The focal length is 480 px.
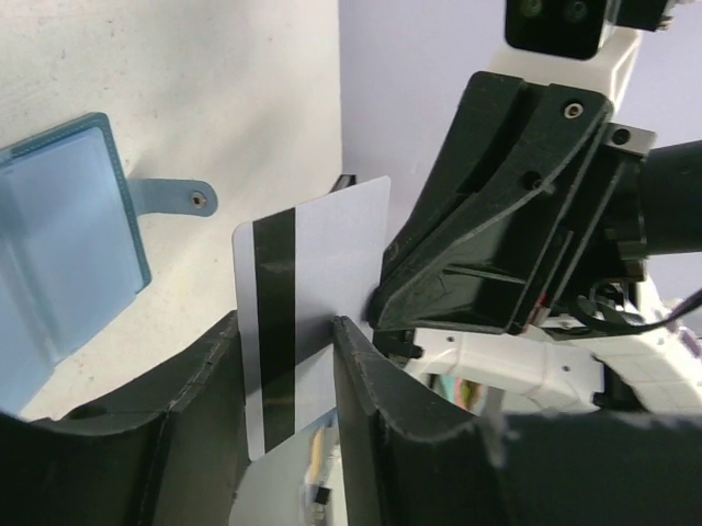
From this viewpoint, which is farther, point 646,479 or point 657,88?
point 657,88

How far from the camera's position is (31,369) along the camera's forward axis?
0.20 meters

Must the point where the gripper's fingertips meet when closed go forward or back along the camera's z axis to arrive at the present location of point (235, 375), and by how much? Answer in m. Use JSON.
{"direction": "back", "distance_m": 0.034}

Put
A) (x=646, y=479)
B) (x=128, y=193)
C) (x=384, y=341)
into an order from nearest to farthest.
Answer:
(x=646, y=479) → (x=128, y=193) → (x=384, y=341)

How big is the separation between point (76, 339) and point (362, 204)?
0.571 feet

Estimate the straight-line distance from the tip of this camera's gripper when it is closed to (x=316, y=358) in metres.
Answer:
0.01

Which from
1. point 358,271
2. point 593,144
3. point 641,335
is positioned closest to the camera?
point 358,271

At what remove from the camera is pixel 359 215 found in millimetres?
138

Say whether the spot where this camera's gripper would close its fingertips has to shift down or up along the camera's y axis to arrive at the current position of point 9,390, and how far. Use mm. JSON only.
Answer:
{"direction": "down", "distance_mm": 36}

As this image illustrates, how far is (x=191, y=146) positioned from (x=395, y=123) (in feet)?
1.42

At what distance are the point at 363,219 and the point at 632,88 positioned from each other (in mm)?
595

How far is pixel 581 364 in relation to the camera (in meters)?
0.51

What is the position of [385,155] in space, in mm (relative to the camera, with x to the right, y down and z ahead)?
(50, -164, 731)

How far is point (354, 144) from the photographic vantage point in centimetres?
72.7

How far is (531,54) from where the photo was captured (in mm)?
217

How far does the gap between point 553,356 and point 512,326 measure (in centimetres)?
33.4

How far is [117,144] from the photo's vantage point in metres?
0.25

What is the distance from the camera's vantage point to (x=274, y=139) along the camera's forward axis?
45.4 cm

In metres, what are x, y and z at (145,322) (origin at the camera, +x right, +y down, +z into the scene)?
(-0.131, 0.038, 0.291)

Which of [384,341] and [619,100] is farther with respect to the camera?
[384,341]

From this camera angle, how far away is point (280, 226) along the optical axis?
11.9 centimetres

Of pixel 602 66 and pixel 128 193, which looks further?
pixel 128 193

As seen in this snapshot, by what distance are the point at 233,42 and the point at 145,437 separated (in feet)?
1.17

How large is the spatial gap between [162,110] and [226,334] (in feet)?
0.71

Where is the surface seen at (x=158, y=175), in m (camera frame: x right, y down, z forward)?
(-0.120, -0.054, 0.285)

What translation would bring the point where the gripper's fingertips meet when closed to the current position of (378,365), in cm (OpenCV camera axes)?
(2.5, 0.2, -5.0)

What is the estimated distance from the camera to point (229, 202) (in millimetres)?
383
